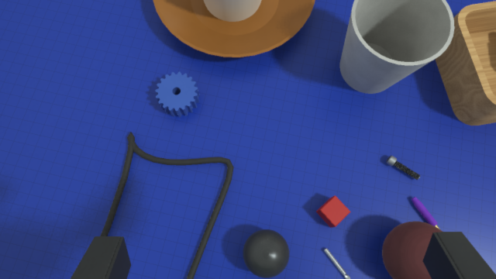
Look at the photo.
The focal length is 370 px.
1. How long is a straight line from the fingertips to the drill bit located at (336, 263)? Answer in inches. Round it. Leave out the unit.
9
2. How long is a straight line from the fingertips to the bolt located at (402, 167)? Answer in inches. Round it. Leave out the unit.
10
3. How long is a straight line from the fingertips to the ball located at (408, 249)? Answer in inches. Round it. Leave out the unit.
8
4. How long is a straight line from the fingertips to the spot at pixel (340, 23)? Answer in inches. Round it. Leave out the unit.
13
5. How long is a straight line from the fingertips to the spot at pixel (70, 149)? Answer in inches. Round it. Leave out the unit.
12
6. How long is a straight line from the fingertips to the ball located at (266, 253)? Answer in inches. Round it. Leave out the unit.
7
